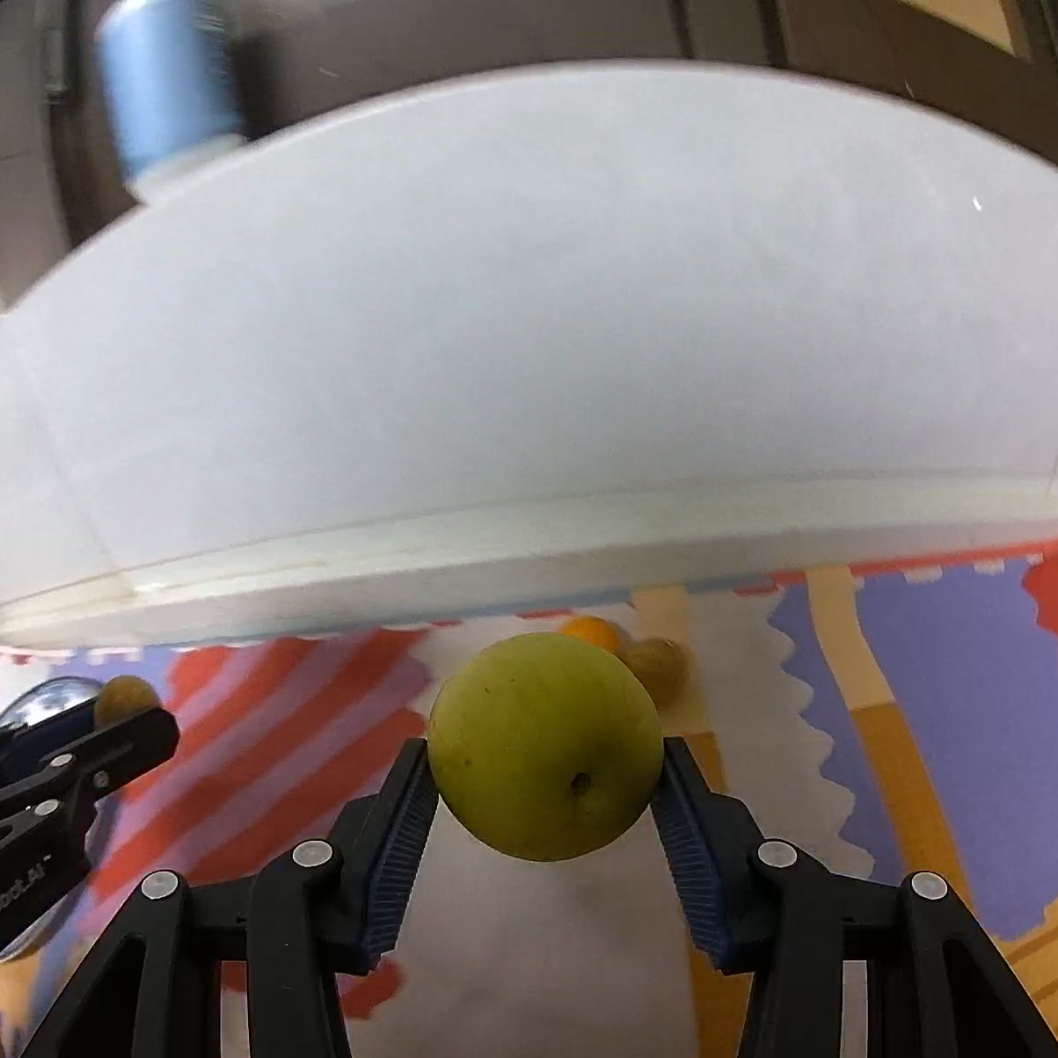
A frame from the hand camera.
1. A gripper sweeps horizontally across the image from the right edge to the left edge. Which does it pass first, the large yellow-green round fruit at [543, 735] or the smaller speckled brown fruit at [127, 696]?
the large yellow-green round fruit
2. Which half of a non-mirrored copy of this photo contains the smaller speckled brown fruit at [127, 696], left or right?
left
